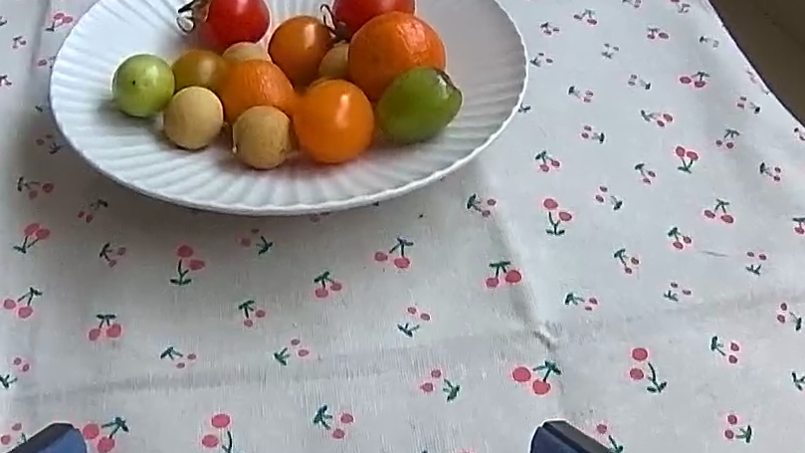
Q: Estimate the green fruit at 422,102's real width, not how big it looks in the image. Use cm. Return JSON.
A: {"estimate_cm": 3.4}
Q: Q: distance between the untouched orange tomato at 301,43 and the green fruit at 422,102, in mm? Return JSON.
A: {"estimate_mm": 85}
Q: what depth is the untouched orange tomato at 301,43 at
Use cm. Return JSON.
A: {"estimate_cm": 33.9}
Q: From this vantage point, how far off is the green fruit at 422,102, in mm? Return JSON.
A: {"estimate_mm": 281}
